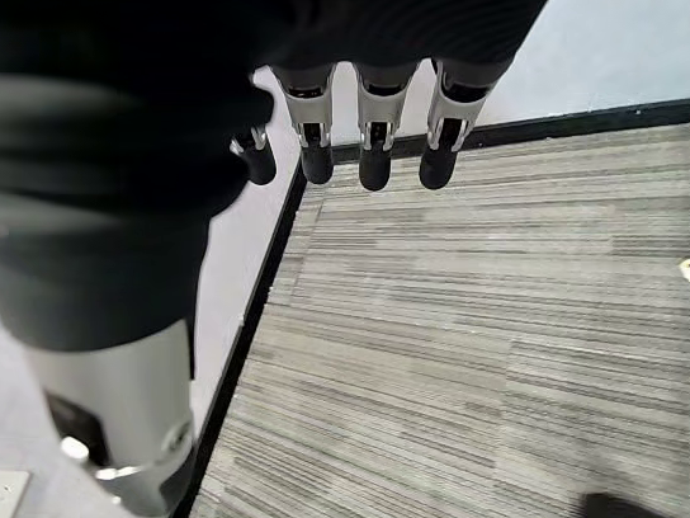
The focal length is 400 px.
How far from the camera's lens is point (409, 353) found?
2.375ft

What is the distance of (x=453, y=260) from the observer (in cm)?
75.0

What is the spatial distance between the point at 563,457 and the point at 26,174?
67.1cm

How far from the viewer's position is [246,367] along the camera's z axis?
0.907m

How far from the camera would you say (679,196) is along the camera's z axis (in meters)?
0.600

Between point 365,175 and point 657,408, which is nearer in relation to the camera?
point 365,175

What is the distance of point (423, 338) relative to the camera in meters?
0.722

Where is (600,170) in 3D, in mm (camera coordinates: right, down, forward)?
(421, -145, 672)

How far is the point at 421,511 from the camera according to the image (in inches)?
24.15

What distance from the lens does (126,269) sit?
0.204ft

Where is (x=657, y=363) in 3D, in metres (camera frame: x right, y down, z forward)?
(0.422, 0.141, 0.540)

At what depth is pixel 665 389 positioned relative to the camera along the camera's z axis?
52.5 centimetres

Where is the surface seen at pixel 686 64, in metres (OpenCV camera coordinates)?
(0.467, -0.266, 0.557)

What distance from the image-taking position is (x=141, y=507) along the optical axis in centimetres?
8.6

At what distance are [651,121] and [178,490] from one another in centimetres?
81.0

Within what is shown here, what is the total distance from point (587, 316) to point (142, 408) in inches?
26.23

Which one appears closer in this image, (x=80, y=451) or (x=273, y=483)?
(x=80, y=451)

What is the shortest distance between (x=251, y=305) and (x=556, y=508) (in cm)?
67.0

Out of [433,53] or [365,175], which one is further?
[365,175]

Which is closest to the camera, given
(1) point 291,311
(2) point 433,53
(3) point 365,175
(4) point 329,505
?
(2) point 433,53

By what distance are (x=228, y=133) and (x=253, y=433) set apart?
2.871 feet

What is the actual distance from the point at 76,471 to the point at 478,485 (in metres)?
0.639

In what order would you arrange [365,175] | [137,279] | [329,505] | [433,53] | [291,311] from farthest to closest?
[291,311], [329,505], [365,175], [433,53], [137,279]
